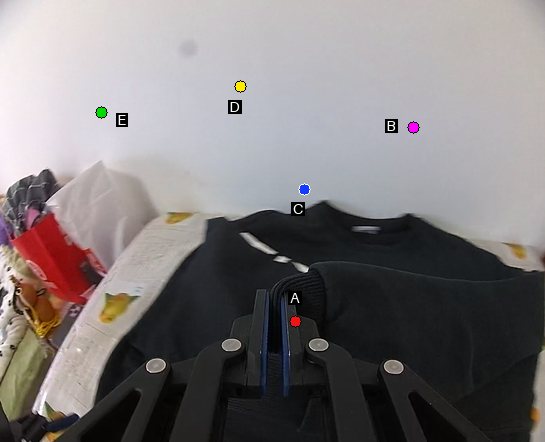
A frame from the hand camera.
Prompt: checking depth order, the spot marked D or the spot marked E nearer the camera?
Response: spot marked D

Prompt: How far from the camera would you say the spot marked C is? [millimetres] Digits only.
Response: 429

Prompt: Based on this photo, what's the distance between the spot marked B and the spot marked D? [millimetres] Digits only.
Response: 279

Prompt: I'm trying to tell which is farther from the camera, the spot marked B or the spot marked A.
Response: spot marked B

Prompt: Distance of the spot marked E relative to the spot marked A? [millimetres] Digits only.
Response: 583

